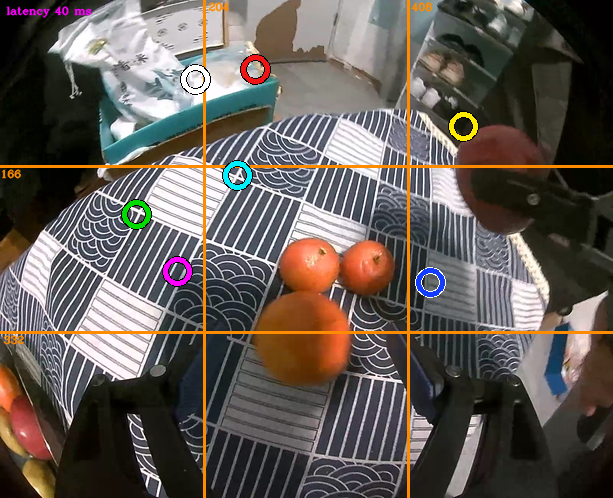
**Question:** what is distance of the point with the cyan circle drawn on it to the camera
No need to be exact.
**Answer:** 22 cm

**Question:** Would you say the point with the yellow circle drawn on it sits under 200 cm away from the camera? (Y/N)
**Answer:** Y

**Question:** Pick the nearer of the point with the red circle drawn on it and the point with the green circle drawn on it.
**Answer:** the point with the green circle drawn on it

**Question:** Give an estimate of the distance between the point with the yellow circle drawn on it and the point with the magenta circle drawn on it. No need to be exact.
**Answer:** 110 cm

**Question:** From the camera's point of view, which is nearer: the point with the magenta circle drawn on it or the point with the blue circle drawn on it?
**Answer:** the point with the magenta circle drawn on it

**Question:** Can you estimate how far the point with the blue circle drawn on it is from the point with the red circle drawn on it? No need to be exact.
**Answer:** 44 cm

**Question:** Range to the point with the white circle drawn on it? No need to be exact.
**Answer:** 31 cm

